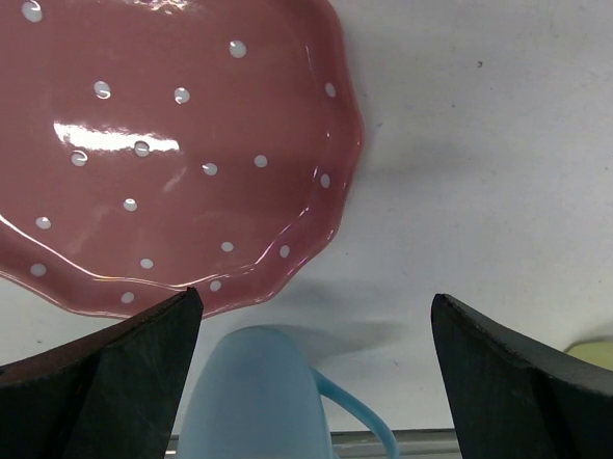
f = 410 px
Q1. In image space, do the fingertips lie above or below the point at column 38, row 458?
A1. Above

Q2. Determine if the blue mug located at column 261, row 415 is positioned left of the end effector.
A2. Yes

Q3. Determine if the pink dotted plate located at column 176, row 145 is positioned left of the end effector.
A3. Yes

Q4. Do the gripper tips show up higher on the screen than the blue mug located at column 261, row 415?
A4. Yes

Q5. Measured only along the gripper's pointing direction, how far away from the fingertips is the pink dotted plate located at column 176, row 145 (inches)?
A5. 3.1 inches

